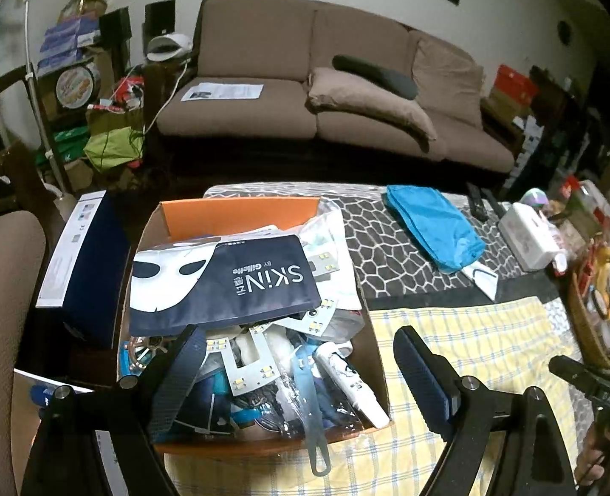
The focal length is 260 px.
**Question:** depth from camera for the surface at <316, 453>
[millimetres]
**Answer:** 161mm

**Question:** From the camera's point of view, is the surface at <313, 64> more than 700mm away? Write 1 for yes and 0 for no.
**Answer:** 1

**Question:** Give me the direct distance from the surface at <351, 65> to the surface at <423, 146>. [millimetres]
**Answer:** 463mm

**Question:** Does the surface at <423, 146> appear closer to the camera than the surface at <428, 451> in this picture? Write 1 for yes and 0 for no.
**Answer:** 0

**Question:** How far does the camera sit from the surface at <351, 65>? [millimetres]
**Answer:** 916mm

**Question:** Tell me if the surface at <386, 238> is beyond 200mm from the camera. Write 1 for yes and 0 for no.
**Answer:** 1

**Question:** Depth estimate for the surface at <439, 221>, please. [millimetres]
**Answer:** 494mm

